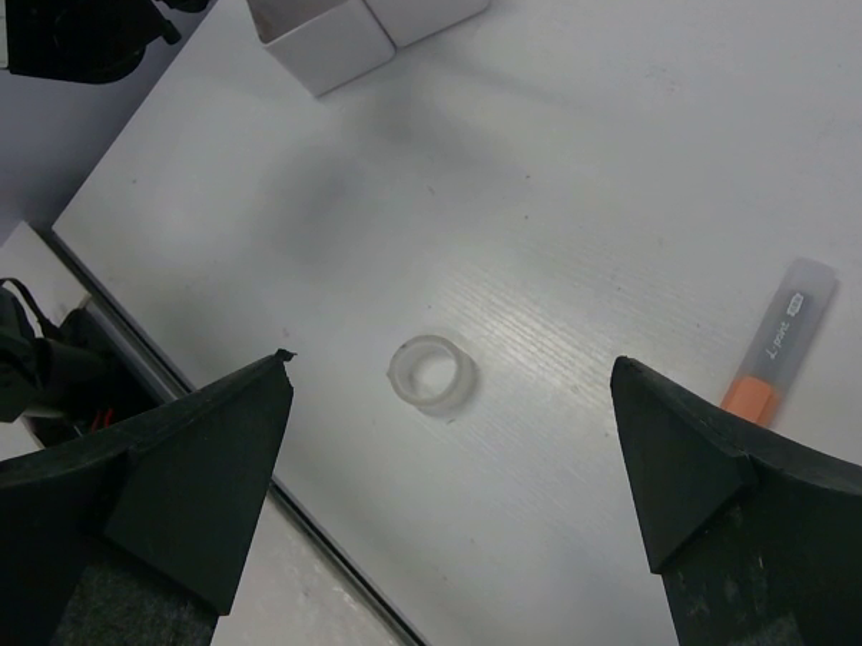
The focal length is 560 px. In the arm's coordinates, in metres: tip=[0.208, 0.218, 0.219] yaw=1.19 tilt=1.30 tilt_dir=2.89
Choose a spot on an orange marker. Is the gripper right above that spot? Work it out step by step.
Orange marker: pixel (783, 337)
Going straight down, the gripper lands at: (606, 459)
Gap right in the image ≈ 0.101 m
Gap up in the image ≈ 0.055 m
Image right, in the arm's axes = (cos(yaw), sin(yaw)) = (cos(1.19), sin(1.19)) = (0.372, 0.928)
Image up, in the arm's axes = (-sin(yaw), cos(yaw)) = (-0.928, 0.372)
Move = gap right × image right + gap up × image up = 0.101 × (0.372, 0.928) + 0.055 × (-0.928, 0.372) = (-0.013, 0.114) m
Target = tip + move = (0.208, 0.218) + (-0.013, 0.114) = (0.195, 0.332) m
Length of the move = √((-0.013)² + 0.114²) = 0.115 m
Lined up (within 0.02 m)? 0.115 ≥ 0.02, so no
